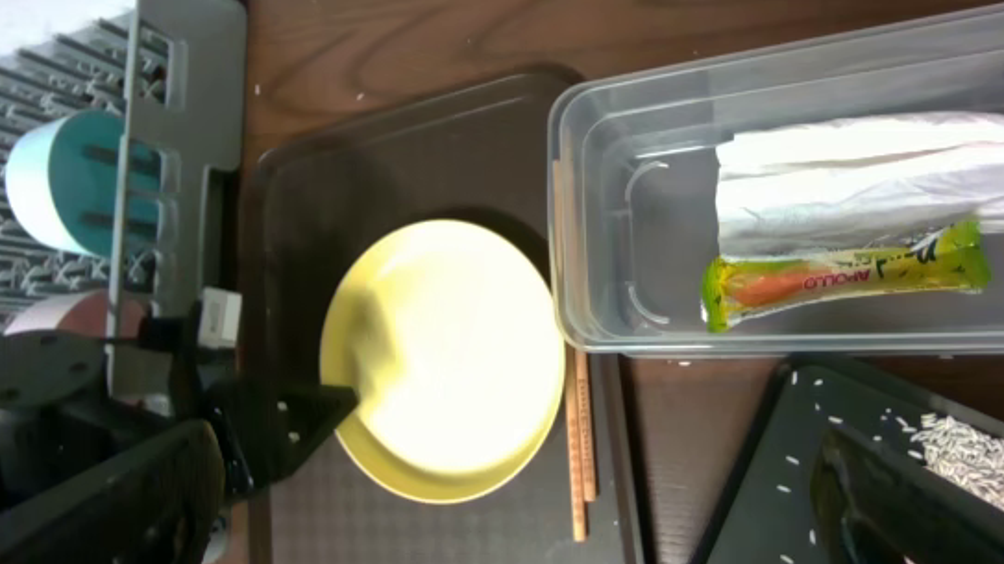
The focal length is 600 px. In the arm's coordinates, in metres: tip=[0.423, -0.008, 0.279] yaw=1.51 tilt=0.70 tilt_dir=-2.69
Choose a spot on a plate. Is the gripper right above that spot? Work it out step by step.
Plate: pixel (442, 343)
Spot straight below the gripper: (697, 391)
Gap right in the image ≈ -0.168 m
Gap up in the image ≈ 0.030 m
Image right, in the arm's axes = (cos(yaw), sin(yaw)) = (cos(1.51), sin(1.51)) = (0.061, 0.998)
Image up, in the arm's axes = (-sin(yaw), cos(yaw)) = (-0.998, 0.061)
Move = gap right × image right + gap up × image up = -0.168 × (0.061, 0.998) + 0.030 × (-0.998, 0.061) = (-0.040, -0.166) m
Target = tip + move = (0.423, -0.008) + (-0.040, -0.166) = (0.383, -0.174) m
Length of the move = √((-0.040)² + (-0.166)²) = 0.171 m
Lined up (within 0.02 m)? 0.171 ≥ 0.02, so no
